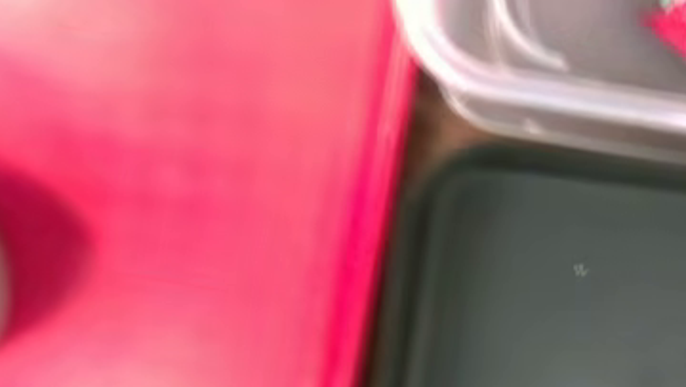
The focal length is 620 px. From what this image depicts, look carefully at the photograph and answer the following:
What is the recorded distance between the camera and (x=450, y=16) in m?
0.213

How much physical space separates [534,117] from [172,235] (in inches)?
5.50

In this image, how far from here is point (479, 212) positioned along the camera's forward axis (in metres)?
0.221

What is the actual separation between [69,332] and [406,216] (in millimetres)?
146

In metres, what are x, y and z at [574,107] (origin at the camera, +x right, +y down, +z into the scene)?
(0.044, -0.016, 0.120)

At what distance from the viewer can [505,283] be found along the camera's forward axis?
0.222m

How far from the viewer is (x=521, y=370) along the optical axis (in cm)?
22.3

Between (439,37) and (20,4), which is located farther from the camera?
(20,4)

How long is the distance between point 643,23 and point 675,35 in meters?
0.011

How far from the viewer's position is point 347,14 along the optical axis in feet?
0.725

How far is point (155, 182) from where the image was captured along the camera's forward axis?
23.8cm

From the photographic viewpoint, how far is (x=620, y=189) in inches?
8.37

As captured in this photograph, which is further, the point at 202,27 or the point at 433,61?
the point at 202,27

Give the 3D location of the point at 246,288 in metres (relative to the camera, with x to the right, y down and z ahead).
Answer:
(-0.037, 0.037, 0.236)

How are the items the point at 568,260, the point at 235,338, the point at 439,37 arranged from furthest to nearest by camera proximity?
the point at 235,338 → the point at 568,260 → the point at 439,37

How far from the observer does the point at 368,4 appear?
219 mm

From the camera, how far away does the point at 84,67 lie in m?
0.239

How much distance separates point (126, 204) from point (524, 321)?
157mm

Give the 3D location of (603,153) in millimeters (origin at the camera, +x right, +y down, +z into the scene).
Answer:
(89, -13, 212)

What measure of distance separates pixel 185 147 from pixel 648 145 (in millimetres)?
163

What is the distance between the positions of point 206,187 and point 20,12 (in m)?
0.098

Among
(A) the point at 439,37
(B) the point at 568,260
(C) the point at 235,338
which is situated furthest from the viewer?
(C) the point at 235,338
